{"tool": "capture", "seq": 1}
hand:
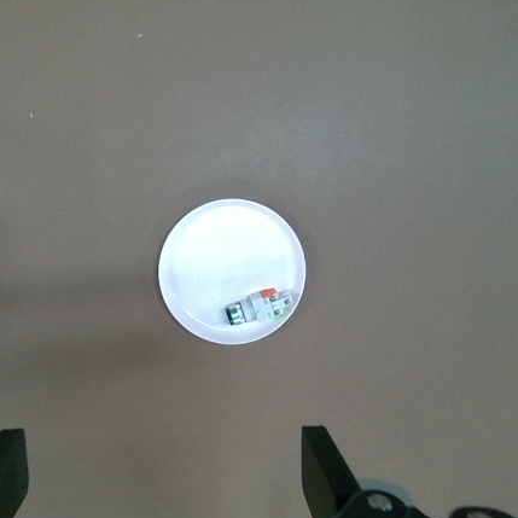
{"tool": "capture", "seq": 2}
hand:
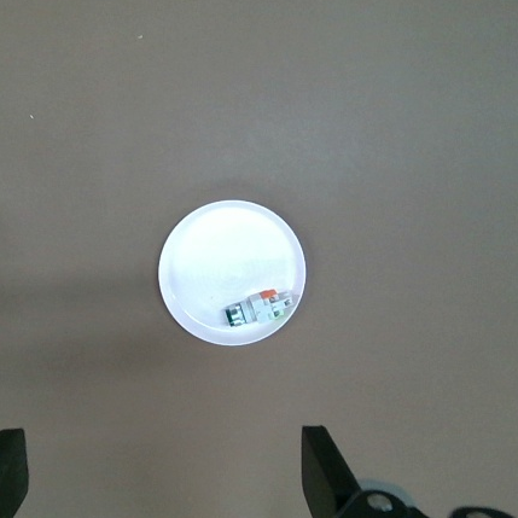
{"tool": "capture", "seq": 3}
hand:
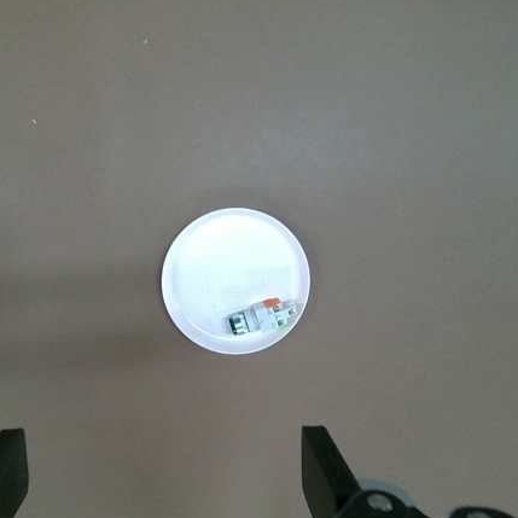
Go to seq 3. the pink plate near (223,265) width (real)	18.6 cm.
